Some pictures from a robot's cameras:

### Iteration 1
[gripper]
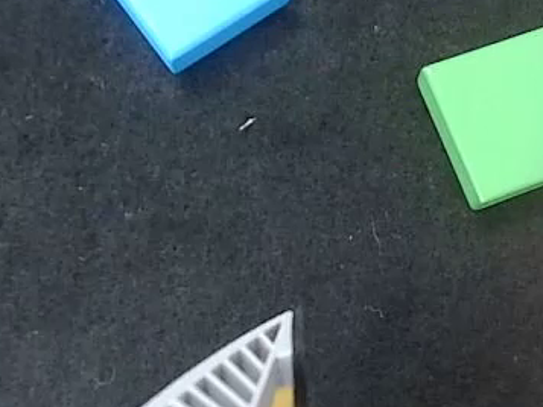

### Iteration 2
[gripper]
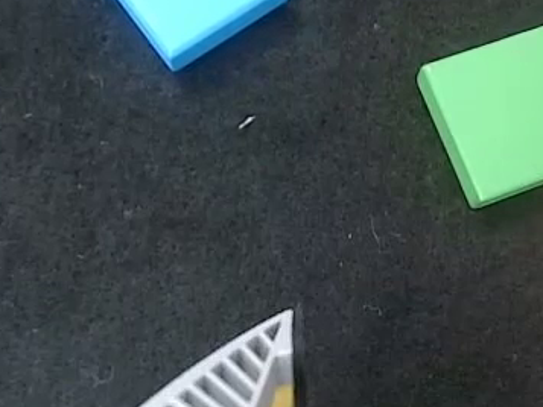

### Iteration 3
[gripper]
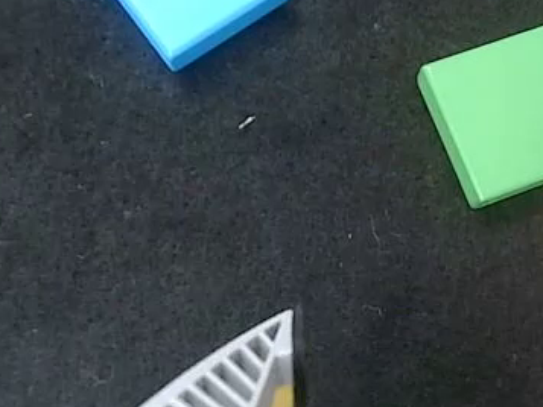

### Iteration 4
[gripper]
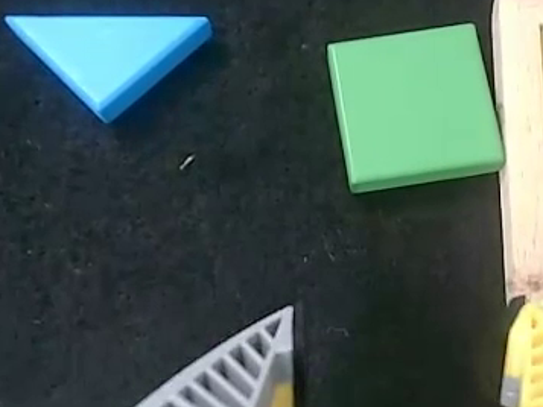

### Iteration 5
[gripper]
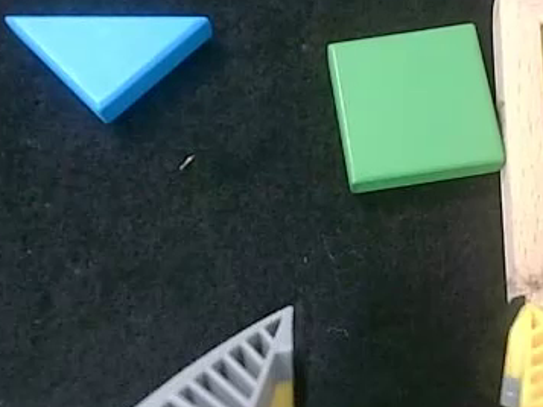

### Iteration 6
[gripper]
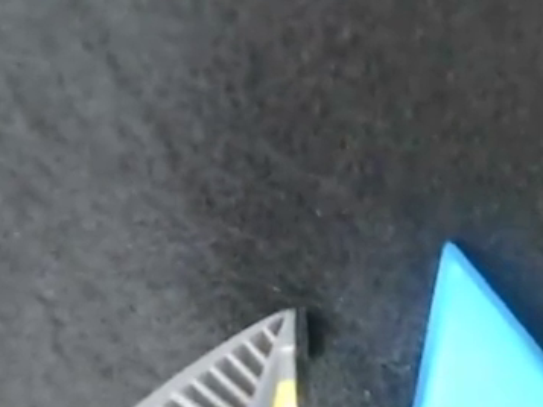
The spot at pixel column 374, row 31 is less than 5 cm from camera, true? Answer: no
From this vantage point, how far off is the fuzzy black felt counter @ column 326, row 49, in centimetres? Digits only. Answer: 8.9
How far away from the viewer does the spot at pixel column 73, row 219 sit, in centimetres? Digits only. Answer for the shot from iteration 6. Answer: 10.1
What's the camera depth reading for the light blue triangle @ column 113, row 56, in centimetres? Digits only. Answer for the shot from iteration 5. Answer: 16.4
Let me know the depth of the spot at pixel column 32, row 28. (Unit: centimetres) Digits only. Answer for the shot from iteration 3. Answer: 17.0
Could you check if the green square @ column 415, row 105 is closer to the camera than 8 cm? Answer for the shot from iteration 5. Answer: no
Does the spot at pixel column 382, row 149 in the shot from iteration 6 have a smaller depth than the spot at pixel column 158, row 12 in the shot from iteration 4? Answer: yes
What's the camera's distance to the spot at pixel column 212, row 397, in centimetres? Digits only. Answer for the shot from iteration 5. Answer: 10.2
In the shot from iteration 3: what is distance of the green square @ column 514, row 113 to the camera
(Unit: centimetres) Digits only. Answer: 15.5
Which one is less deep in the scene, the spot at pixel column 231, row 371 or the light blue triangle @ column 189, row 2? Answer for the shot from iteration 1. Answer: spot at pixel column 231, row 371
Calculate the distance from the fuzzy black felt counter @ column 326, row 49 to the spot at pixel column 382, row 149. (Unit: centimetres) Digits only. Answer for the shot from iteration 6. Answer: 1.6
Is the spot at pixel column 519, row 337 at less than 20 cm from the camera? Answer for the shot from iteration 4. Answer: yes
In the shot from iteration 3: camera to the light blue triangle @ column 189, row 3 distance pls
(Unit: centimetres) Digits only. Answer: 16.3
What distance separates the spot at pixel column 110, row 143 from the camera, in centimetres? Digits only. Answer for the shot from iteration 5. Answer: 16.7
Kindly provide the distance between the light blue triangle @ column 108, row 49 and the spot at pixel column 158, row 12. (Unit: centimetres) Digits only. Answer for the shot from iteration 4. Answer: 1.8
